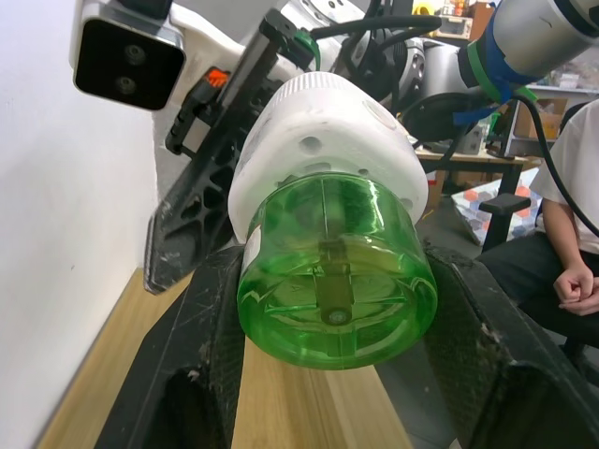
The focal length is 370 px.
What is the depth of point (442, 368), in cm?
7.6
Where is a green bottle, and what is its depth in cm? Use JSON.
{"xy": [338, 292], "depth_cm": 7.4}
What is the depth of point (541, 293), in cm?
92.3
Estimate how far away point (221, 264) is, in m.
0.08
